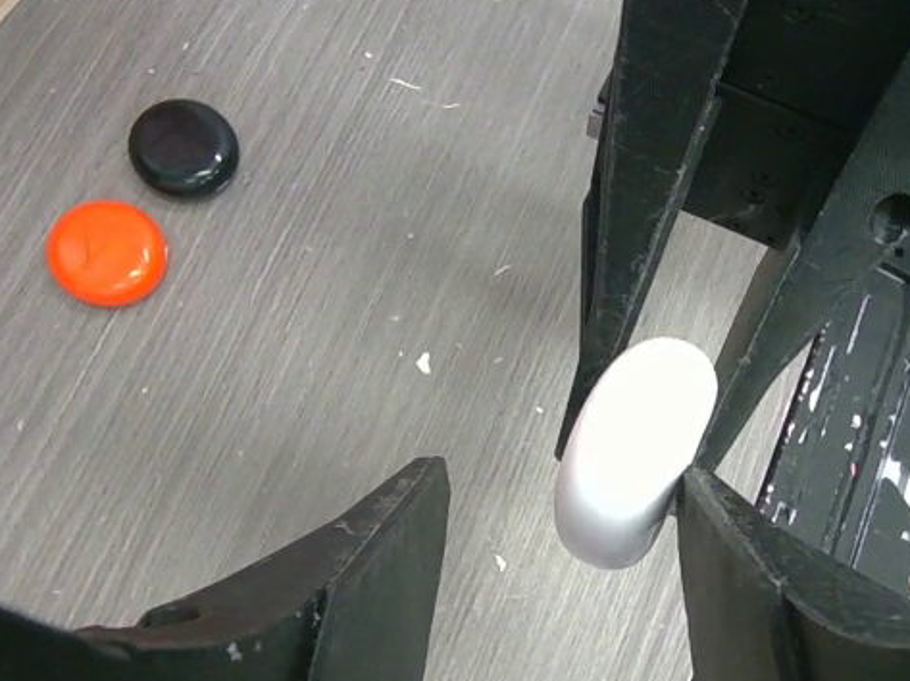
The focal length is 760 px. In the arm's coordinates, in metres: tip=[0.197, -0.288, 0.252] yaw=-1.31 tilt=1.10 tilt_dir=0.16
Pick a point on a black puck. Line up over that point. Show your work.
Black puck: pixel (179, 145)
Going straight down, the gripper lands at: (473, 520)
Error right in the picture ≈ -0.148 m
Error up in the picture ≈ 0.172 m
Picture right, in the arm's axes = (cos(yaw), sin(yaw)) = (cos(-1.31), sin(-1.31)) = (0.258, -0.966)
Picture up, in the arm's axes = (-sin(yaw), cos(yaw)) = (0.966, 0.258)
Move = error right × picture right + error up × picture up = -0.148 × (0.258, -0.966) + 0.172 × (0.966, 0.258) = (0.128, 0.187) m
New position = tip + move = (0.197, -0.288) + (0.128, 0.187) = (0.325, -0.101) m
Length of the move = √(0.128² + 0.187²) = 0.227 m
Lined up to begin with (within 0.02 m)? 0.227 ≥ 0.02, so no
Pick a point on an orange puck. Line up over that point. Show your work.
Orange puck: pixel (102, 247)
Going straight down, the gripper lands at: (473, 520)
Error right in the picture ≈ -0.174 m
Error up in the picture ≈ 0.118 m
Picture right, in the arm's axes = (cos(yaw), sin(yaw)) = (cos(-1.31), sin(-1.31)) = (0.258, -0.966)
Picture up, in the arm's axes = (-sin(yaw), cos(yaw)) = (0.966, 0.258)
Move = error right × picture right + error up × picture up = -0.174 × (0.258, -0.966) + 0.118 × (0.966, 0.258) = (0.069, 0.199) m
New position = tip + move = (0.197, -0.288) + (0.069, 0.199) = (0.266, -0.089) m
Length of the move = √(0.069² + 0.199²) = 0.211 m
Lined up to begin with (within 0.02 m)? 0.211 ≥ 0.02, so no
